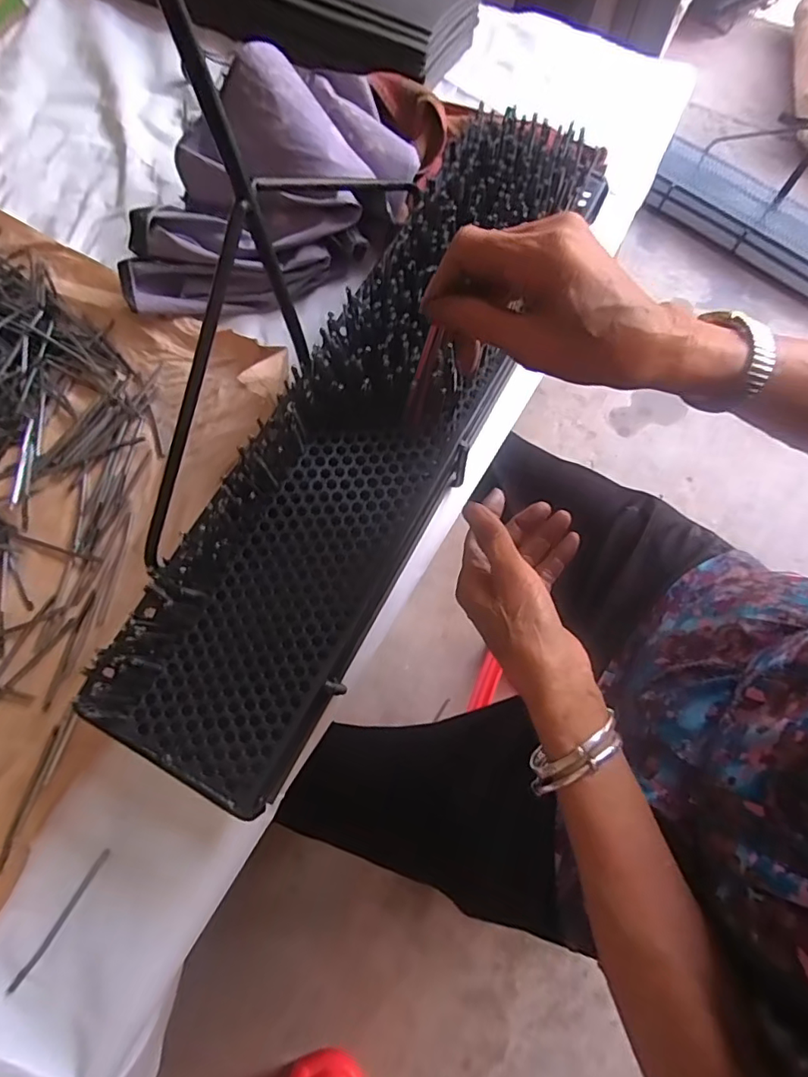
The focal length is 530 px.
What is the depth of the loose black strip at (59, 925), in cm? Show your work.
Edges: (109, 850), (9, 995)
Physical size ≈ 12.9 cm
Apparent size = √((109 - 9)² + (995 - 850)²) = 176 px
Distance from the camera = focal length × physical size / apparent size = 530 × 12.9 / 176 = 38.8 cm
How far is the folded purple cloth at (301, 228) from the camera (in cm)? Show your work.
Edges: (352, 74), (195, 317)
Physical size ≈ 28.8 cm
Apparent size = √((352 - 195)² + (317 - 74)²) = 289 px
Distance from the camera = focal length × physical size / apparent size = 530 × 28.8 / 289 = 52.8 cm
